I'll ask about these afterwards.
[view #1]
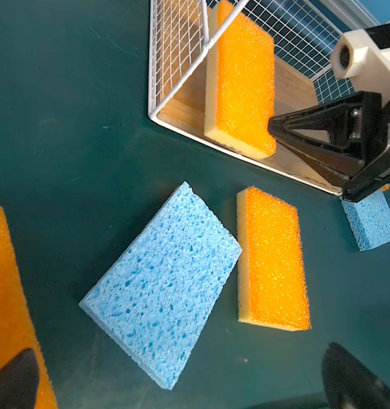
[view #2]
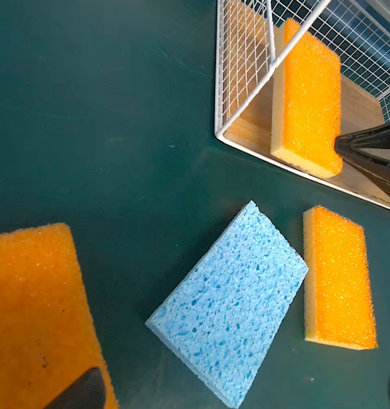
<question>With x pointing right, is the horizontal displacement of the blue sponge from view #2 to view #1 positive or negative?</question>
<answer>Negative</answer>
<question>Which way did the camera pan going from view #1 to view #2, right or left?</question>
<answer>Left</answer>
